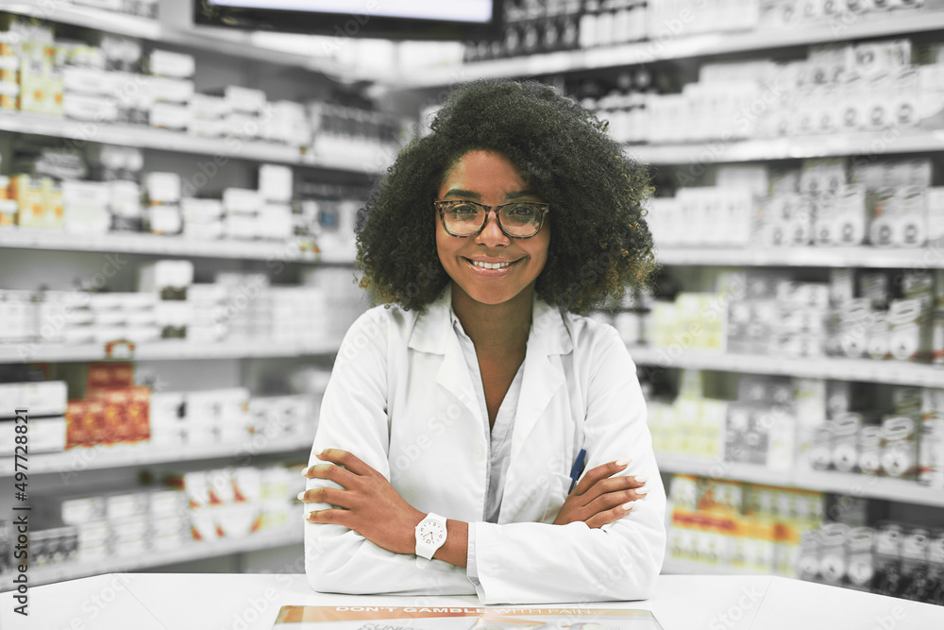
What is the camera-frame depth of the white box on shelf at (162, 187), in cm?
303.5
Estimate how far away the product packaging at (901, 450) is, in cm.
276.4
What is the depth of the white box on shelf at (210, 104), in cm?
319.5
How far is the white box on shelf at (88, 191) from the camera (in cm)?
282.8
